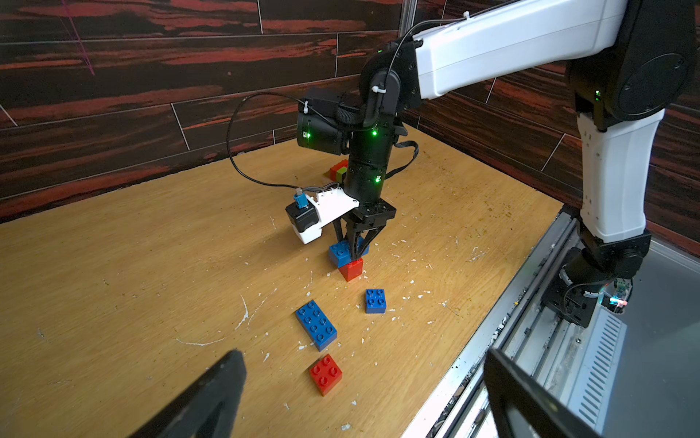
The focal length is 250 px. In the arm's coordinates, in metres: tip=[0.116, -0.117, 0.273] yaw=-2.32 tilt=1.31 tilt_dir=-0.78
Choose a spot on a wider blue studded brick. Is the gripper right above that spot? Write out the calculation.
Wider blue studded brick: at (319, 329)
Where the gripper would land: below the image
Offset right in the image ≈ -0.034 m
Offset up in the image ≈ 0.131 m
Image right, in the arm's axes = (cos(yaw), sin(yaw)) = (cos(-2.32), sin(-2.32)) = (-0.681, -0.732)
Image up, in the arm's axes = (-sin(yaw), cos(yaw)) = (0.732, -0.681)
Move = offset right × image right + offset up × image up = -0.034 × (-0.681, -0.732) + 0.131 × (0.732, -0.681) = (0.119, -0.064) m
Goal = tip + move = (0.116, -0.117) + (0.119, -0.064) = (0.235, -0.181) m
Length of the move = √(0.119² + (-0.064)²) = 0.135 m
Lined up (within 0.02 m)? 0.135 ≥ 0.02, so no
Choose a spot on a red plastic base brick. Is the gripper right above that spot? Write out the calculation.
Red plastic base brick: at (326, 375)
Where the gripper would land: below the image
Offset right in the image ≈ -0.018 m
Offset up in the image ≈ 0.076 m
Image right, in the arm's axes = (cos(yaw), sin(yaw)) = (cos(-2.32), sin(-2.32)) = (-0.681, -0.732)
Image up, in the arm's axes = (-sin(yaw), cos(yaw)) = (0.732, -0.681)
Move = offset right × image right + offset up × image up = -0.018 × (-0.681, -0.732) + 0.076 × (0.732, -0.681) = (0.068, -0.039) m
Goal = tip + move = (0.116, -0.117) + (0.068, -0.039) = (0.184, -0.156) m
Length of the move = √(0.068² + (-0.039)²) = 0.078 m
Lined up (within 0.02 m)? 0.078 ≥ 0.02, so no
